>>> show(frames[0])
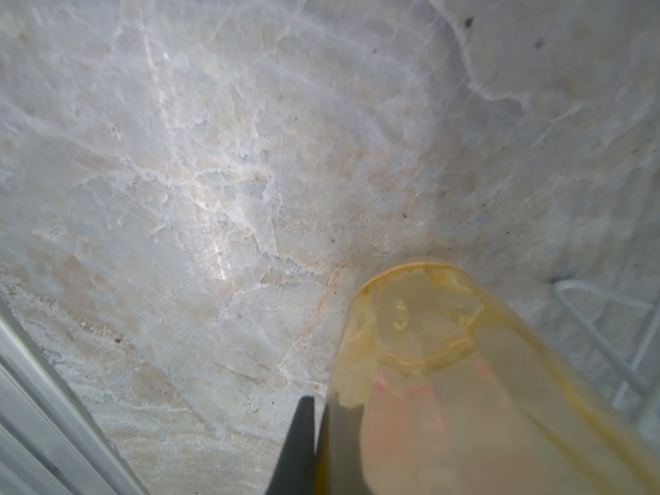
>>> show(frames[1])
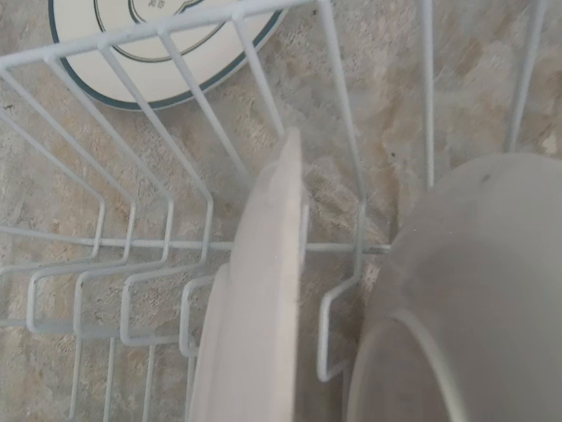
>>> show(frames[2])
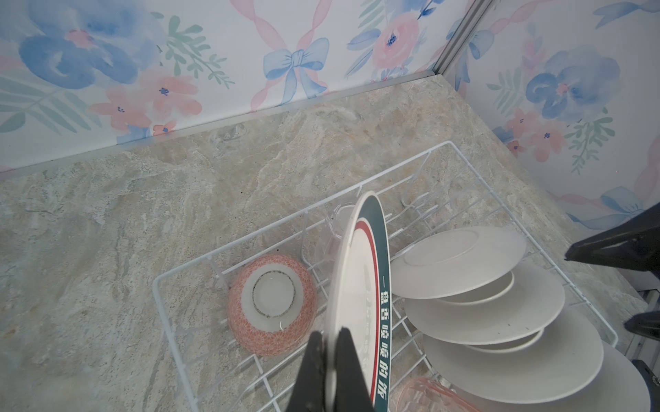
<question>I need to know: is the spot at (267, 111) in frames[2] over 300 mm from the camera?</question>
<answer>yes</answer>
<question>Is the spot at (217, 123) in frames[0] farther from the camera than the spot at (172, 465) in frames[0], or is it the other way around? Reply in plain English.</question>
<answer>I think the spot at (172, 465) in frames[0].</answer>
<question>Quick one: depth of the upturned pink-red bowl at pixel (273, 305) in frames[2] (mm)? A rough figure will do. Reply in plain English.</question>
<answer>I'd estimate 252 mm.</answer>
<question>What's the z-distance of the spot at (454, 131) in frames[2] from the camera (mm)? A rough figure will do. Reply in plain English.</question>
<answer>Looks like 591 mm.</answer>
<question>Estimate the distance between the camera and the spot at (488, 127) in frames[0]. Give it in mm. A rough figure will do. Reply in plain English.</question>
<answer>108 mm or so.</answer>
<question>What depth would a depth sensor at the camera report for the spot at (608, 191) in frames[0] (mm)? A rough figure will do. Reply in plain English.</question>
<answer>Its depth is about 123 mm.</answer>
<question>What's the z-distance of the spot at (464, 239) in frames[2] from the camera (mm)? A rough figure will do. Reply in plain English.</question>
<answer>That's 305 mm.</answer>
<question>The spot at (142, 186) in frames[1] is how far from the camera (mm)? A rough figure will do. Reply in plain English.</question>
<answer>Around 272 mm.</answer>
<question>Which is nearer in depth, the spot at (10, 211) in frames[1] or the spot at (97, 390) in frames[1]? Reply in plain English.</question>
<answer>The spot at (97, 390) in frames[1] is closest.</answer>
